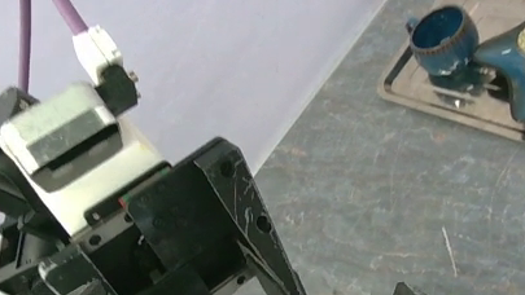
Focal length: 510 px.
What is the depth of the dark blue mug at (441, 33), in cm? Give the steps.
Real span ≈ 9.4 cm
Opposite edges: (432, 10), (456, 72)
Apparent span = √((456 - 432)² + (72 - 10)²) = 66 px
Distance from the camera = focal length · real span / apparent span = 510 · 9.4 / 66 = 72.6 cm
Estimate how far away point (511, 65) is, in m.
0.63
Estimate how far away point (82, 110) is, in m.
0.20
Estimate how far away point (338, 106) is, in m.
0.83
